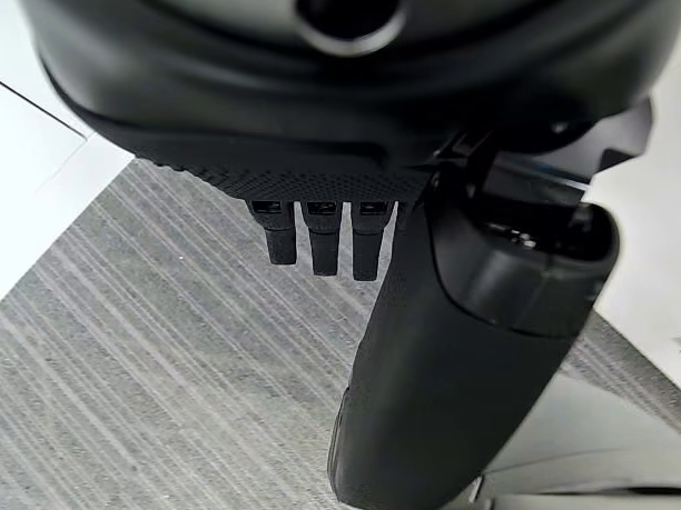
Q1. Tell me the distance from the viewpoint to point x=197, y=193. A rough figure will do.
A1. 0.61 m.

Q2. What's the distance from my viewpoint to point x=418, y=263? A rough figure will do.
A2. 0.05 m.

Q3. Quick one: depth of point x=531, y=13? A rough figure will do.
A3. 0.04 m.

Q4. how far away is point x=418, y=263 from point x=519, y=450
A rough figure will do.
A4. 0.07 m.

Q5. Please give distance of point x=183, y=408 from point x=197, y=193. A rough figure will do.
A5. 0.36 m.

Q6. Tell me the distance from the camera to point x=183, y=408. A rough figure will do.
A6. 0.56 m.

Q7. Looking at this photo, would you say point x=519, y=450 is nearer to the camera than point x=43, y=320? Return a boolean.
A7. True

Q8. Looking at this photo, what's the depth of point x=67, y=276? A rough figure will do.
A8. 0.60 m.

